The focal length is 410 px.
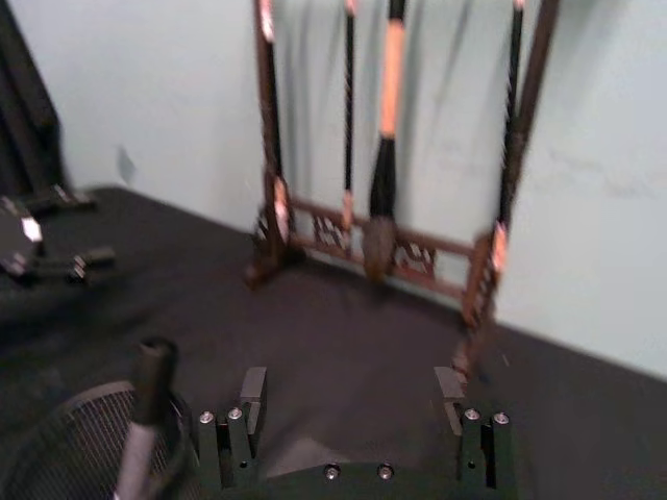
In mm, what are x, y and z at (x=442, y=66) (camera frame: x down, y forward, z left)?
(-162, 360, -98)

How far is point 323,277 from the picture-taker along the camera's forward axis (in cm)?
50.6

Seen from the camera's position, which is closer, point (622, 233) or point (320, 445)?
point (320, 445)

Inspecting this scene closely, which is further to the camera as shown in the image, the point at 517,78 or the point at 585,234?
the point at 585,234

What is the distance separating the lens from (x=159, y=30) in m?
0.562

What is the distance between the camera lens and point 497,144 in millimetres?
359

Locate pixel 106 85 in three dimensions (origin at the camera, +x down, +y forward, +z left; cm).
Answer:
(-28.1, 69.5, 38.3)

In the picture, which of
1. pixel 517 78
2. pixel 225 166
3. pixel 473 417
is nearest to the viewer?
pixel 473 417

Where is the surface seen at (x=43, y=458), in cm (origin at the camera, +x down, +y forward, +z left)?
(11.4, 22.2, 15.7)

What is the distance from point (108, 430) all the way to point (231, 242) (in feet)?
1.193

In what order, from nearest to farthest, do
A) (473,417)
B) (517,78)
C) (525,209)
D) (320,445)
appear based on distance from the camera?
(473,417), (517,78), (320,445), (525,209)

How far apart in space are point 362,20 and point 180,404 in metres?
0.361

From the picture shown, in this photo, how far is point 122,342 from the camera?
0.410m

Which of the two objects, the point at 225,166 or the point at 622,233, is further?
the point at 225,166

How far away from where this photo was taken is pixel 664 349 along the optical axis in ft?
1.132

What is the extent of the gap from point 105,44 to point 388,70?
556 millimetres

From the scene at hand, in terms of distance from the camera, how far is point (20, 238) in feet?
1.085

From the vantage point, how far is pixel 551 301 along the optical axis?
0.387 metres

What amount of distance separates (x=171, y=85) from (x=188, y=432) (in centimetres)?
53.3

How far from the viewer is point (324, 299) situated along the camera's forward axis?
46.8 cm

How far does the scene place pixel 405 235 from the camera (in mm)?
390

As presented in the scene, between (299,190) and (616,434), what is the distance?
399 mm

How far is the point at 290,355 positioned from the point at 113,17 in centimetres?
57.7
